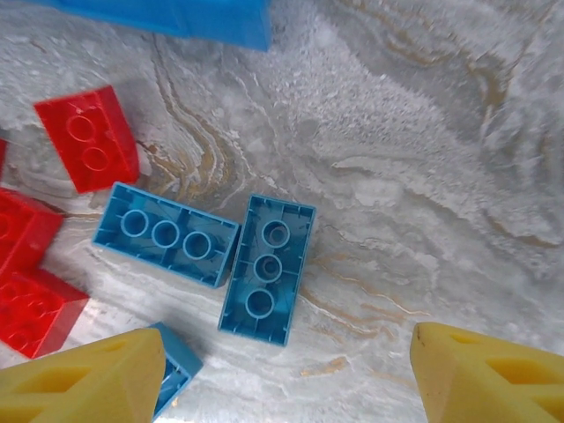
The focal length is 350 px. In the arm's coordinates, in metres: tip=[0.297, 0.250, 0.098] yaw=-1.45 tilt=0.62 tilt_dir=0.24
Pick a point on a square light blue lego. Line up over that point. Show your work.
Square light blue lego: at (182, 363)
Where the gripper would land: (297, 313)
Gap right in the image: about -0.052 m
Gap up in the image: about -0.022 m
Image right, in the arm's axes = (cos(yaw), sin(yaw)) = (cos(-1.45), sin(-1.45)) = (0.121, -0.993)
Image up, in the arm's axes = (-sin(yaw), cos(yaw)) = (0.993, 0.121)
Move = gap right * image right + gap up * image up = -0.052 * (0.121, -0.993) + (-0.022) * (0.993, 0.121) = (-0.028, 0.049) m
Target = tip + move = (0.297, 0.250) + (-0.028, 0.049) = (0.269, 0.299) m
Length of the move = sqrt((-0.028)^2 + 0.049^2) = 0.056 m
Lined up before the move (within 0.02 m)? 0.056 >= 0.02, so no
